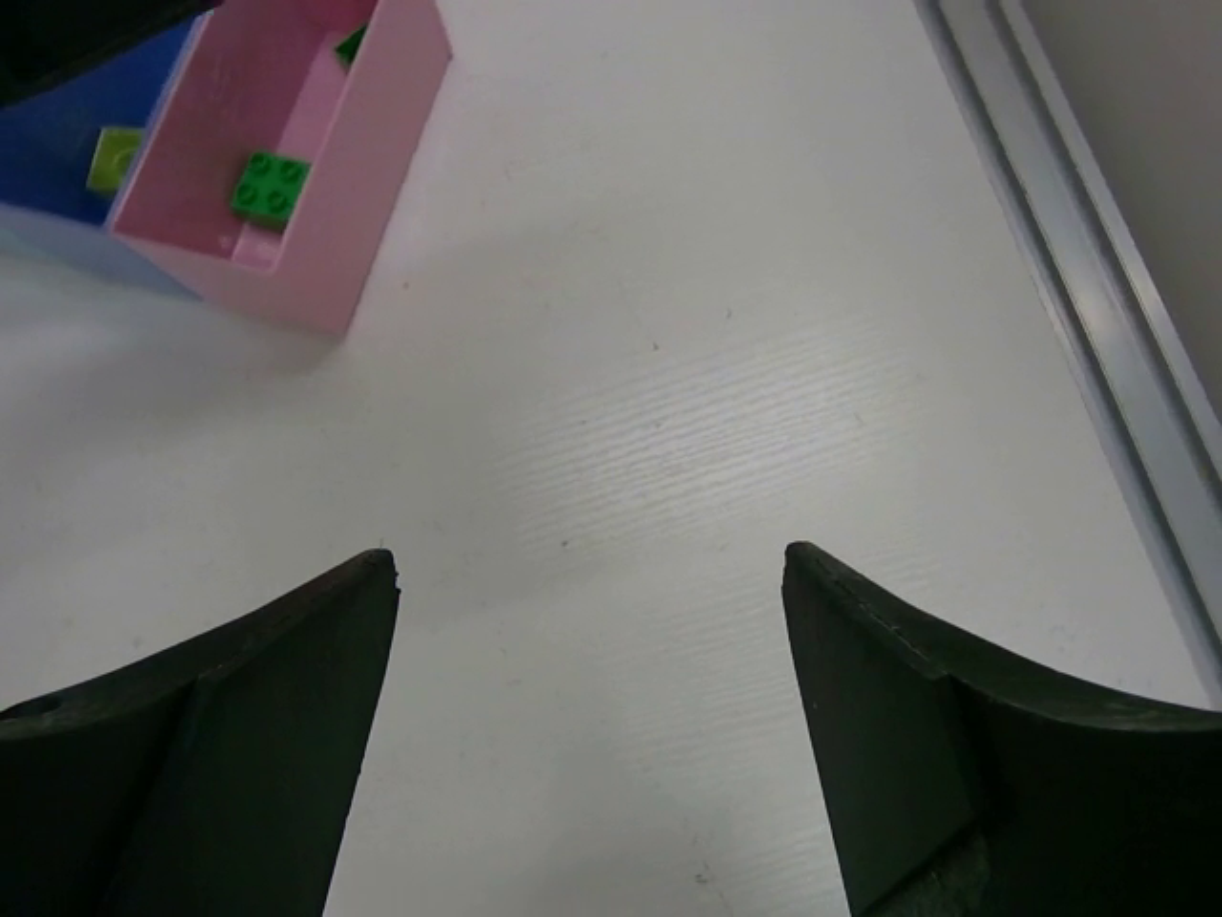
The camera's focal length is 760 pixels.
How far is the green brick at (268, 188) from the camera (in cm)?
36.3
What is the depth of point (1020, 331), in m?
0.34
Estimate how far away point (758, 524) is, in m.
0.33
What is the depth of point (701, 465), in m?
0.34
